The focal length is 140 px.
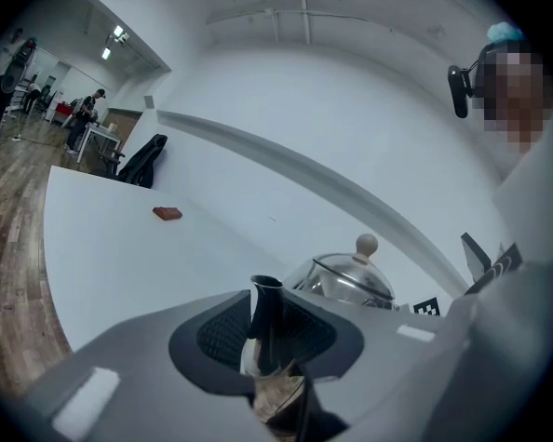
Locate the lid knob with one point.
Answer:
[366,243]

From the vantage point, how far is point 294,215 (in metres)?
1.075

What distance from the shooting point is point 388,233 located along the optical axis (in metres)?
0.936

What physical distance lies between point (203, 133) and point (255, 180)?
901 mm

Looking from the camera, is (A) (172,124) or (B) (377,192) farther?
(A) (172,124)

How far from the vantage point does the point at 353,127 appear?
0.881 m

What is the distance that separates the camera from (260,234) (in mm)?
1110

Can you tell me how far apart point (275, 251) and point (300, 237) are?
224 millimetres

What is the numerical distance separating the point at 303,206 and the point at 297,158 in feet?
1.223

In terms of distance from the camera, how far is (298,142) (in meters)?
0.948

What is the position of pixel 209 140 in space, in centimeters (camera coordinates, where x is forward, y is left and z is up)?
(127.4, 70.1, 85.3)

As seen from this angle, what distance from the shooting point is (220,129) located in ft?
4.002

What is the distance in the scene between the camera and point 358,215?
98.9 centimetres

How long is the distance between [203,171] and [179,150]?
1.825ft

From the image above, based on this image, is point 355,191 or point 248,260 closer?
point 248,260

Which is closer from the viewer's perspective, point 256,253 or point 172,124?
point 256,253

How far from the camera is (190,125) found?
1346 mm

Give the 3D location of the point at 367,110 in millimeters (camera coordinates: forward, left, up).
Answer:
(862, -743, 895)
